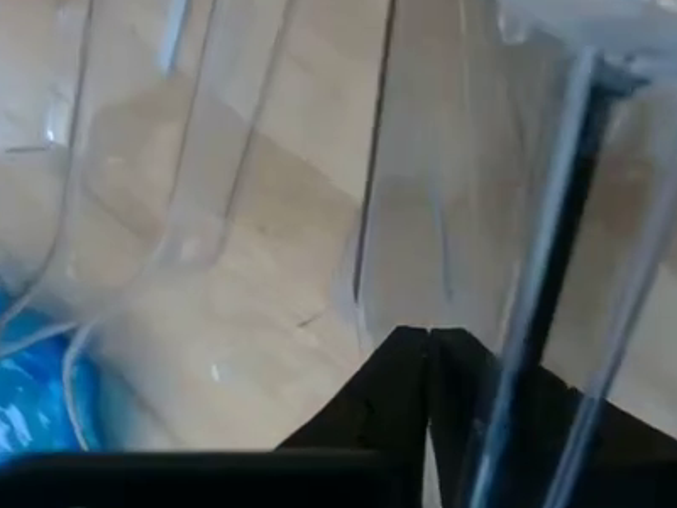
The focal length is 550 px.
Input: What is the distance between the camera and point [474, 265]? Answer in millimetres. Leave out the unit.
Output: 185
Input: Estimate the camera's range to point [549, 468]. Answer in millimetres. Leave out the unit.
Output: 61
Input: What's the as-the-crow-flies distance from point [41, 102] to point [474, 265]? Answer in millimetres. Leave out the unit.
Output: 240
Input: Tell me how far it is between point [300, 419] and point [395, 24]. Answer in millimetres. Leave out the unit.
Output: 169
